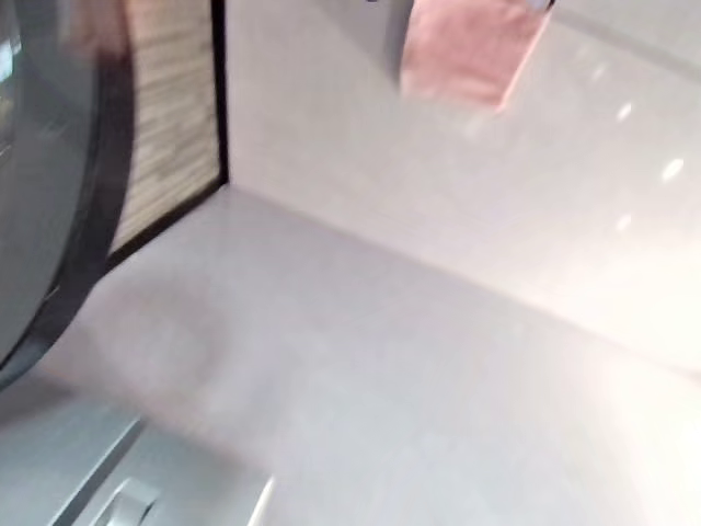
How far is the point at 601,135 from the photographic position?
22.75 inches

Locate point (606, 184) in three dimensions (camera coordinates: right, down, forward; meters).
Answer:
(0.458, -0.164, 0.620)

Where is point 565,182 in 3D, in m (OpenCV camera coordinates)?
(0.392, -0.172, 0.636)

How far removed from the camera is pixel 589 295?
0.761m

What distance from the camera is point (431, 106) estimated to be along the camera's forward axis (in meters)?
0.636

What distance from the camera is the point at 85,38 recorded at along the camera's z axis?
160 millimetres

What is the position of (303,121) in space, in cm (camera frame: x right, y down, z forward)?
(-12.5, -33.4, 73.2)

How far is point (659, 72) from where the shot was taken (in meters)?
0.508

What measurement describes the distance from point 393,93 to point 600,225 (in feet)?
1.597

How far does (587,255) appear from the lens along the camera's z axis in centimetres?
71.0

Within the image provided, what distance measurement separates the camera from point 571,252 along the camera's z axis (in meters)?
0.714

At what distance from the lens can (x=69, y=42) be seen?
161 mm

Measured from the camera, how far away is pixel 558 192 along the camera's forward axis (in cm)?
65.1
